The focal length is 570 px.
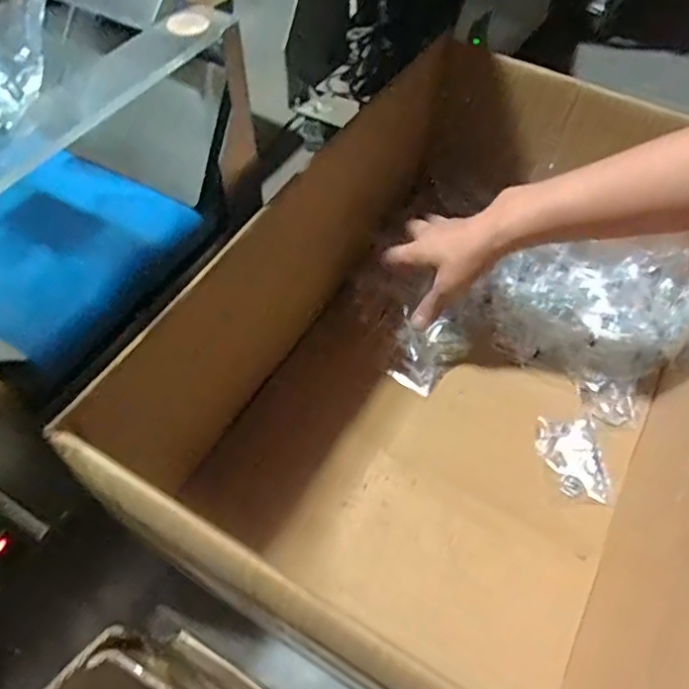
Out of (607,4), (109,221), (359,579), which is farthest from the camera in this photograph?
(607,4)

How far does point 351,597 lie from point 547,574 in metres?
0.177

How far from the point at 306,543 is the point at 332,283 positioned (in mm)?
280

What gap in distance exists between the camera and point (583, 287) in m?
0.647

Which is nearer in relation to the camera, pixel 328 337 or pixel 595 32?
pixel 328 337

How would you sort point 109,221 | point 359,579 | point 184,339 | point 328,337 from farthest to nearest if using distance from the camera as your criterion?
point 328,337 > point 184,339 > point 359,579 > point 109,221

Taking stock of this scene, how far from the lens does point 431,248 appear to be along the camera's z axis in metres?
0.535

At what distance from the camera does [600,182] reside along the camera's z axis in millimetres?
402

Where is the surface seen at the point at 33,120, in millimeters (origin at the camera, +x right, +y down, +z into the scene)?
(-158, -114, 291)

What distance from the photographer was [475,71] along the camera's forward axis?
0.614 meters

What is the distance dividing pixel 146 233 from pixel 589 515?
46.0 centimetres

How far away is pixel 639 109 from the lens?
1.789 feet

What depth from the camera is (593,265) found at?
0.644m

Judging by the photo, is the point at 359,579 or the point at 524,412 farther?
the point at 524,412

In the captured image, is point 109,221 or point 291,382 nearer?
point 109,221

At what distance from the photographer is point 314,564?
0.495m

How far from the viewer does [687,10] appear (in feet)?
3.692

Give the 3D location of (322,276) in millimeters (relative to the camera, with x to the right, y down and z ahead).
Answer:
(-25, -76, 639)

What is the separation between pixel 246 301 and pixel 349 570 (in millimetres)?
286

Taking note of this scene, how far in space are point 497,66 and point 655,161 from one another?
0.285m

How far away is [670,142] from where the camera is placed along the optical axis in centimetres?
36.7

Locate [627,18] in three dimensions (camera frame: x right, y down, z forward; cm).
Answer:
(54.9, -63.4, 111.2)

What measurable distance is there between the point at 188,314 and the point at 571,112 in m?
0.445
